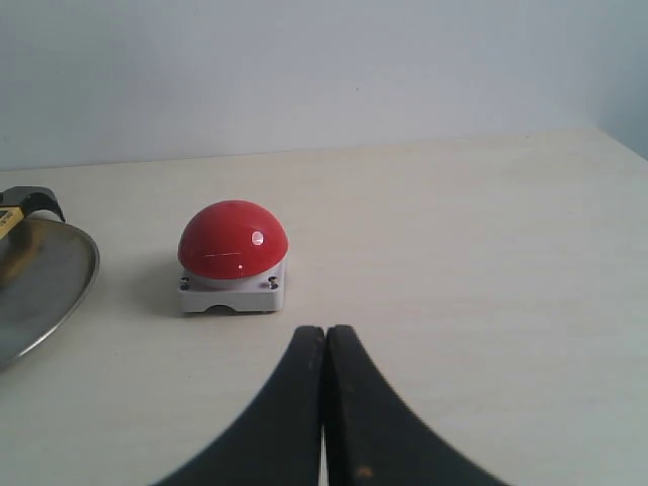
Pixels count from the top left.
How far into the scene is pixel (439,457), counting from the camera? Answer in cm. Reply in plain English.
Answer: Pixel (439,457) appears at a camera distance of 6.7 cm.
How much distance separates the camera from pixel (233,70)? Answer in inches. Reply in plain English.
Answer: Relative to the camera, pixel (233,70) sits at a depth of 24.4 in.
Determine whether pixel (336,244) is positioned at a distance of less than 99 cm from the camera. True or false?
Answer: true
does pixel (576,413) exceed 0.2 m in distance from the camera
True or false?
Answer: true
